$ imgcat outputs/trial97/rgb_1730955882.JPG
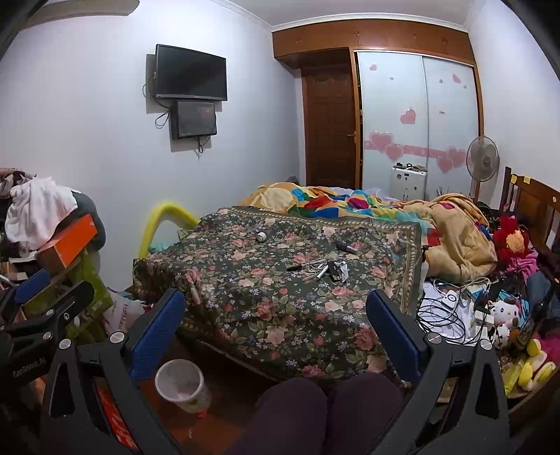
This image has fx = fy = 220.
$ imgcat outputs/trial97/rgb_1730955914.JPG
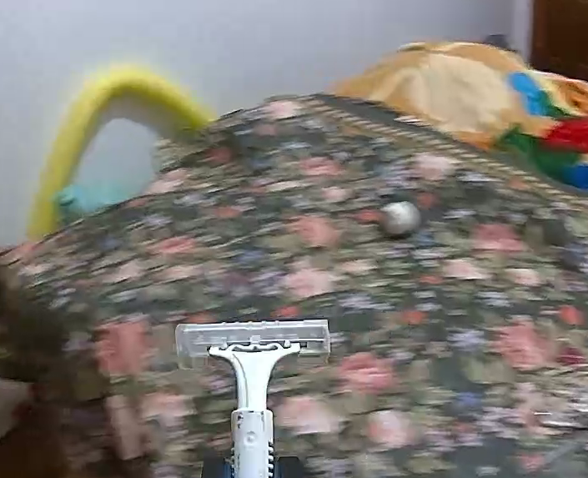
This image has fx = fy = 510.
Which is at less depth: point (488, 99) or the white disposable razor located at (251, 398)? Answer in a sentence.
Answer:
The white disposable razor located at (251, 398) is the nearer one.
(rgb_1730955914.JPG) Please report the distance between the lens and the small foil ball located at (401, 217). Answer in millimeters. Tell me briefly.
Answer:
Somewhere near 581 mm.
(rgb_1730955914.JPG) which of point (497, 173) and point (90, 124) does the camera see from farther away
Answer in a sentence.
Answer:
Point (90, 124) sits farther back.
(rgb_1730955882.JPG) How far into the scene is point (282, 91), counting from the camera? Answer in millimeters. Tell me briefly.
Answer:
Depth: 2432 mm.
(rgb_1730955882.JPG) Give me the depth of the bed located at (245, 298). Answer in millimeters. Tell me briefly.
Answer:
581 mm.
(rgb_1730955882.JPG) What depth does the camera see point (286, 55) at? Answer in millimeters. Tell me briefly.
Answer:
Approximately 2040 mm.
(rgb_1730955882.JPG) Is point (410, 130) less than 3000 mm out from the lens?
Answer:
Yes
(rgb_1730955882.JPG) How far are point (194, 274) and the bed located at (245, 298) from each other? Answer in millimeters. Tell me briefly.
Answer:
Straight line: 188 mm.
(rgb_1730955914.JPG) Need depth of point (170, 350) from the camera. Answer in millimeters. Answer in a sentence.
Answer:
I'd estimate 433 mm.
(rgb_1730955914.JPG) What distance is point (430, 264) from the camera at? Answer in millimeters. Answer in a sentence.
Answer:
It's about 551 mm away.
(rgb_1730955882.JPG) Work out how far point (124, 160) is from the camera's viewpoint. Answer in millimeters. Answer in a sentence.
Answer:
Point (124, 160) sits about 1038 mm away.
